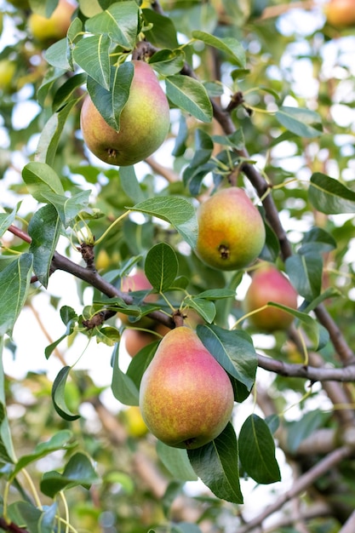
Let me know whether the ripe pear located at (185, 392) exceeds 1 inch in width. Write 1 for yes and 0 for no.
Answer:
1
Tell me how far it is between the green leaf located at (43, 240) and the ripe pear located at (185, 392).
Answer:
approximately 6.2 inches
